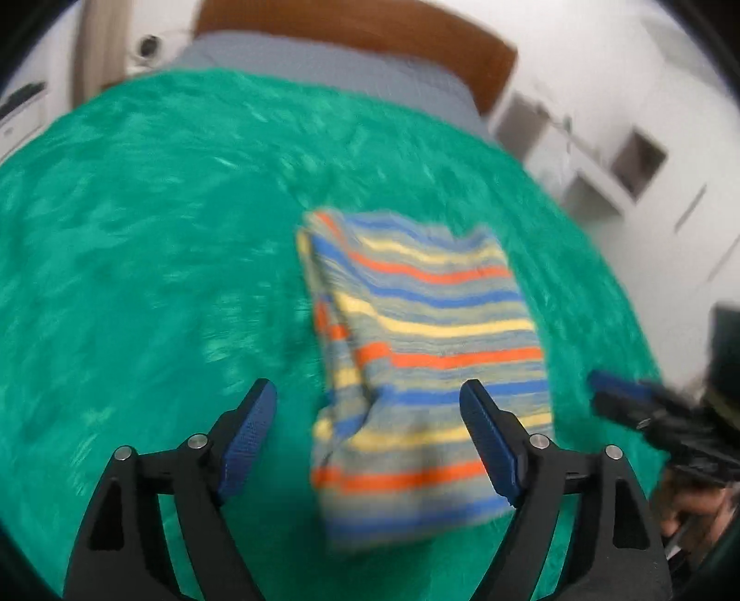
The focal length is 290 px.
Q: Say the depth of the point at column 535, row 262.
1. 356 mm
2. 242 mm
A: 1
Q: Distance of the point at column 369, row 116 from the lens?
1. 539 mm
2. 1162 mm
A: 1
Q: is the point at column 395, row 412 further away than 70 mm from cam
1. Yes
2. No
A: 1
Q: Can you tell how far the point at column 289, row 154 is from the camera?
1. 194 mm
2. 313 mm
3. 505 mm
A: 2
Q: Depth-wise, the point at column 590, row 410 or the point at column 316, row 447: which comes first?
1. the point at column 590, row 410
2. the point at column 316, row 447
A: 2
Q: How far is the point at column 417, row 119 to the point at column 316, row 447?
1. 2630 mm
2. 820 mm
3. 1468 mm
A: 2
